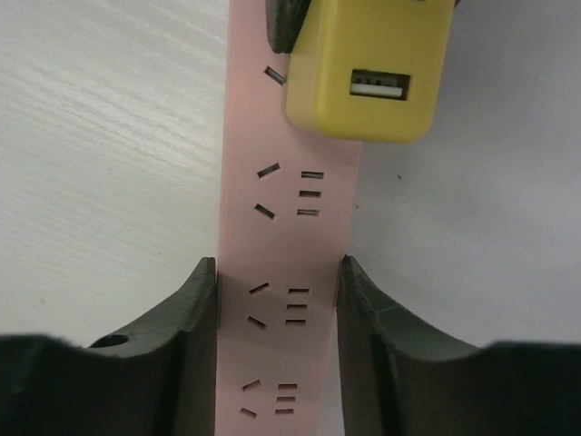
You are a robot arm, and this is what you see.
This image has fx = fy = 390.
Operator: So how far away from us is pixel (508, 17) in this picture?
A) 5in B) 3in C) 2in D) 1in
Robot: A
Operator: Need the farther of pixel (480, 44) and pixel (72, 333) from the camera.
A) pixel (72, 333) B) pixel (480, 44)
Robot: A
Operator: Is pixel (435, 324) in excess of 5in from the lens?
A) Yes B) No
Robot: A
